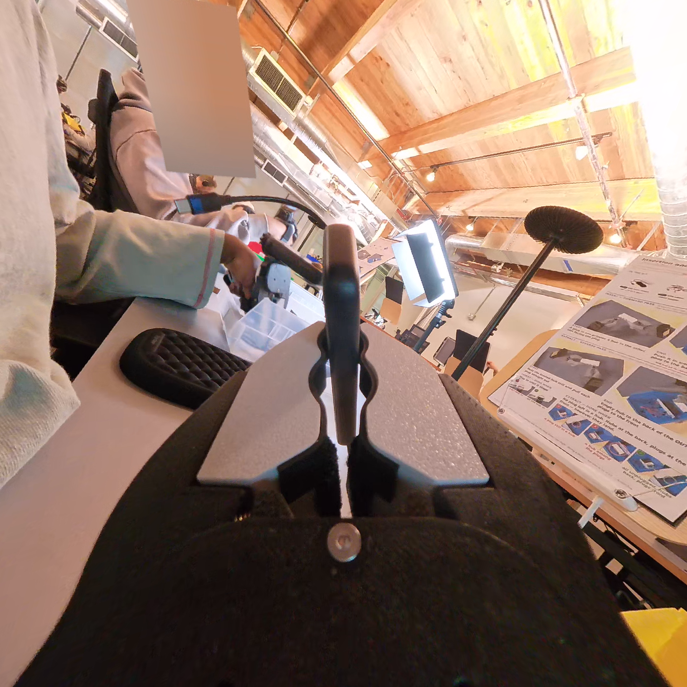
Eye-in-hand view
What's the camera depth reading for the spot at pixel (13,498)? Roughly 5.3 inches
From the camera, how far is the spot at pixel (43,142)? Roughly 7.2 inches
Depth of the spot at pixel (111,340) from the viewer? Roughly 11.2 inches
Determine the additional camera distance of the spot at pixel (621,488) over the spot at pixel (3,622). Roughly 11.2 inches
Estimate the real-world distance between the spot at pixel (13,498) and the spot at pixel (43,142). Roughly 8.2 inches
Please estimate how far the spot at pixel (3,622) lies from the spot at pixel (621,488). Roughly 22.7 inches
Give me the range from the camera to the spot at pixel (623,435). Roughly 16.7 inches
